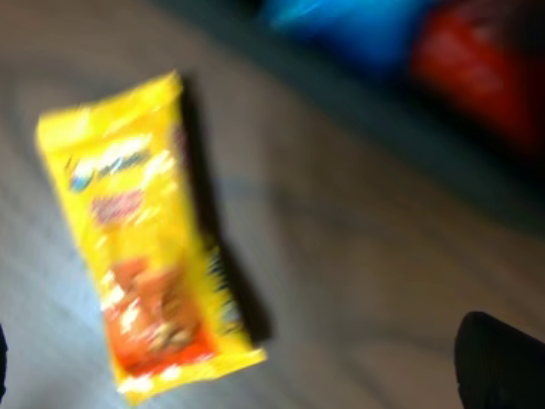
In the wrist image, what vertical offset does the yellow packet at column 109, row 140 have from the end effector's pointing axis?
7 mm up.

Would the gripper still be short of the yellow packet at column 109, row 140 after advancing 200 mm in the direction it points?
No.

From the wrist camera, does the yellow packet at column 109, row 140 show up left or right of the gripper?
Left.

